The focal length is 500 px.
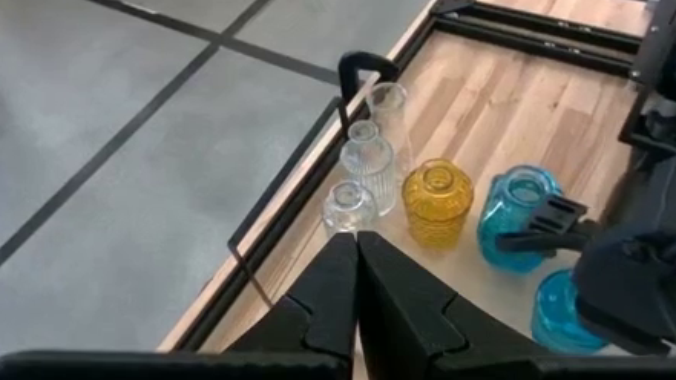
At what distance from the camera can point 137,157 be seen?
1938 millimetres

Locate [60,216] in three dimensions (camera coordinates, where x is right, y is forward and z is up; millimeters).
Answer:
(-1039, 1805, -100)

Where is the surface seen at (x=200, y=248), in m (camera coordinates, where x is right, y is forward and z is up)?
(-0.466, 1.660, -0.198)

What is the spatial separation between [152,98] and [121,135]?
22.1 centimetres

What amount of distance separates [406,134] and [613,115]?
29.4 cm

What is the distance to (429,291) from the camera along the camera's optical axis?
76mm

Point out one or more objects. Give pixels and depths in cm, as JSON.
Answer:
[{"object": "amber vase", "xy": [437, 203], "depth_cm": 49.5}]

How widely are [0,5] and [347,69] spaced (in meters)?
2.955

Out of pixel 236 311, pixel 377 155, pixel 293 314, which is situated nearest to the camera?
pixel 293 314

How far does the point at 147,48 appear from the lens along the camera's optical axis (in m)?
2.348

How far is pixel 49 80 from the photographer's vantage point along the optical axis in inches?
90.25

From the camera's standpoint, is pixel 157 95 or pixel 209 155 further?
pixel 157 95

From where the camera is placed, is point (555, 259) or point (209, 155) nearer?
point (555, 259)

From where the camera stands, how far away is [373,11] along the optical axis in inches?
90.59

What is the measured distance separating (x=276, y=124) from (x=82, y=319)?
0.969 m

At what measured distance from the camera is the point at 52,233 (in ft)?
5.780

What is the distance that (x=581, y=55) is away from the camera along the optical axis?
0.750m

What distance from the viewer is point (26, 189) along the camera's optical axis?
6.237 ft
